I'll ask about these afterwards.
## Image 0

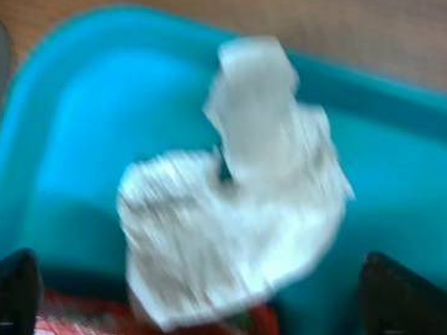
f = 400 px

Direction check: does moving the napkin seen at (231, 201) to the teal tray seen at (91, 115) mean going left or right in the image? Left.
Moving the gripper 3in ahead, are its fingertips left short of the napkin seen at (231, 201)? No.
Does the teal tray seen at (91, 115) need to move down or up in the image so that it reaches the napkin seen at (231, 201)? Down.
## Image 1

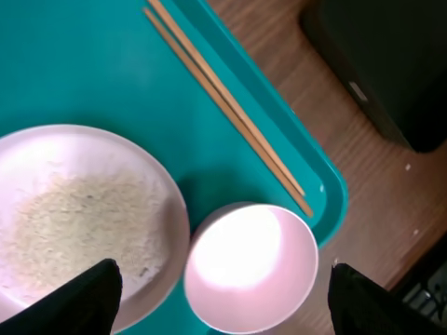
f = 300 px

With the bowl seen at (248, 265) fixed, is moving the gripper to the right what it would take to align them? Yes.
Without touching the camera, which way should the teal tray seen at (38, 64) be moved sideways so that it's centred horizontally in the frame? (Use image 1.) Right.
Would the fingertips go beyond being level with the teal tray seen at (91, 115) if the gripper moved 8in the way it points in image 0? Yes.
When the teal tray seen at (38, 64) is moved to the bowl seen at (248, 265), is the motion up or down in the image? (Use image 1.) Down.
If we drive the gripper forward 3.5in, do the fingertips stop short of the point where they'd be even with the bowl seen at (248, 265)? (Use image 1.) Yes.
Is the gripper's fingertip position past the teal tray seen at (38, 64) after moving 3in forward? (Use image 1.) No.
